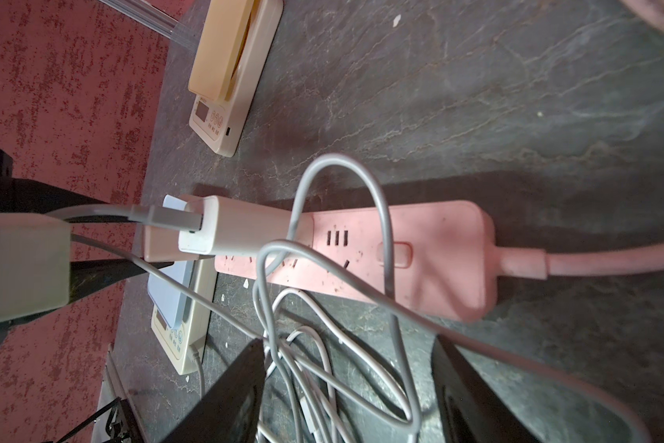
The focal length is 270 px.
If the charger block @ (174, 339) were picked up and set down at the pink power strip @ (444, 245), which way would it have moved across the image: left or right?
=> right
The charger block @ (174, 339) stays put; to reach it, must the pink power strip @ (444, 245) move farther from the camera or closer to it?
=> farther
